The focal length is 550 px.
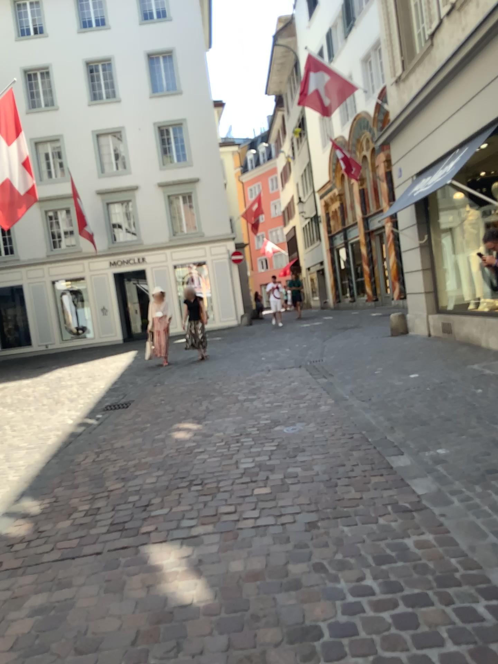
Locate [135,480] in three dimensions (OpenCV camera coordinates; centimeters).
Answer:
(-84, 110, 403)

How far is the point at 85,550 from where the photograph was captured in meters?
2.98

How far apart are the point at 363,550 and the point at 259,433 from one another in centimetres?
232

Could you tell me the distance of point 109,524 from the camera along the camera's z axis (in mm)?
3293

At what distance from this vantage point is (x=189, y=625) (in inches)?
84.1

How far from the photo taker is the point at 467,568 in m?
2.37

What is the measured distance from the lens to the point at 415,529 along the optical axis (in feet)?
9.07

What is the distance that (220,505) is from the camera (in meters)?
3.31

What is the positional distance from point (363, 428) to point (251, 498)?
1690 mm

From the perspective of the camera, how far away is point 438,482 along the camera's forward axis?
335 centimetres

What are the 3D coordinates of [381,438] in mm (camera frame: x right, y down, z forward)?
(1048, 865, 4398)

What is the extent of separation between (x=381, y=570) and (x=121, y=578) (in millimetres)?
1192

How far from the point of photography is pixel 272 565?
2.53 m

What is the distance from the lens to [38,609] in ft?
7.95

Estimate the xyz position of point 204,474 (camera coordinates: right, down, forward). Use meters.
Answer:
(-0.32, 1.03, 3.92)
